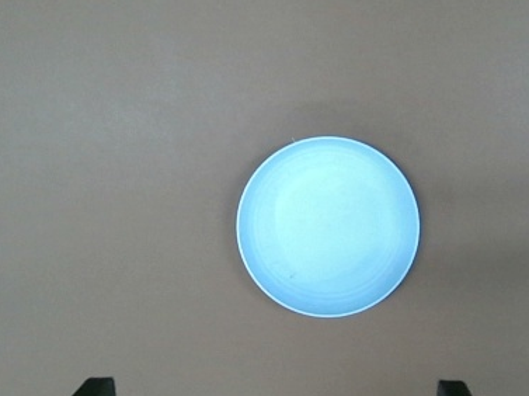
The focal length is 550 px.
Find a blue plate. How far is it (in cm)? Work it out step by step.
Location: (329, 228)
Opposite edges: (236, 227), (420, 227)
Size in the image = 420 - 236 = 184 px
Actual size ≈ 20.1 cm
Depth = focal length * actual size / size in the image = 550 * 20.1 / 184 = 60.1 cm
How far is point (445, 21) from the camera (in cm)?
59.1
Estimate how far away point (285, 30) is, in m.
0.596
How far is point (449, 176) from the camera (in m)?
0.608
